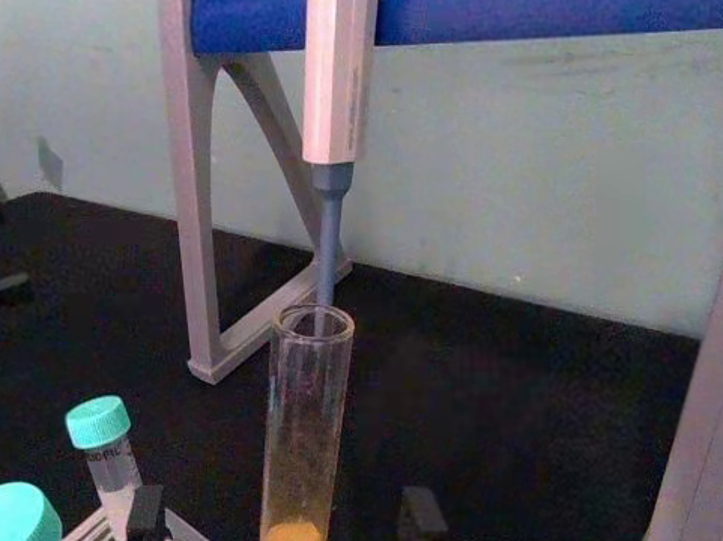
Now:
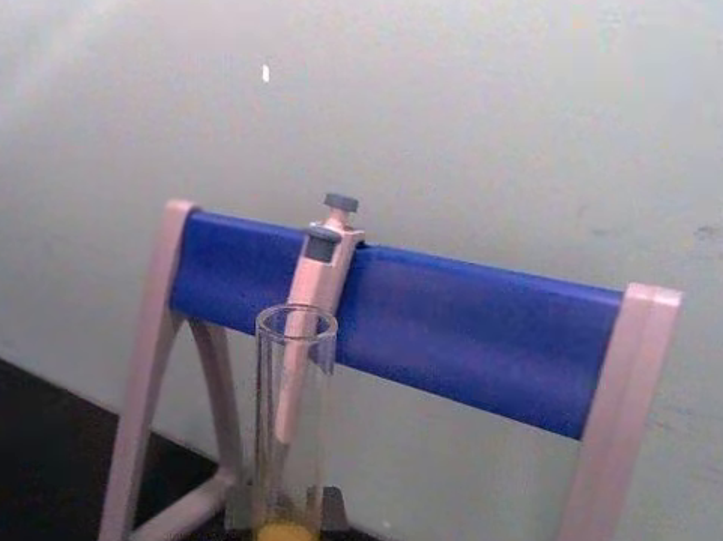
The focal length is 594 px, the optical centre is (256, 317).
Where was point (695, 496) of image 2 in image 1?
out of view
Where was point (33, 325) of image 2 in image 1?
[107, 155]
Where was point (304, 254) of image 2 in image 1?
out of view
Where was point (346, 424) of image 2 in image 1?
[449, 168]
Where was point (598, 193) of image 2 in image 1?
out of view
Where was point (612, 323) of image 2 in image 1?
out of view
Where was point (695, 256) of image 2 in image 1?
out of view
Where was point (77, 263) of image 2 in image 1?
[124, 69]
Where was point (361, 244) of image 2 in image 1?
out of view
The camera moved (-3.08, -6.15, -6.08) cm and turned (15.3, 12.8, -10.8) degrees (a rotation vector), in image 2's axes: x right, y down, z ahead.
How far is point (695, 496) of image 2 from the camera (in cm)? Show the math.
Match in image 1: out of view, so can't triangulate
Depth by eye ≈ 35.6 cm
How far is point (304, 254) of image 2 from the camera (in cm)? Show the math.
Match in image 1: out of view, so can't triangulate
Depth by eye ≈ 30.8 cm
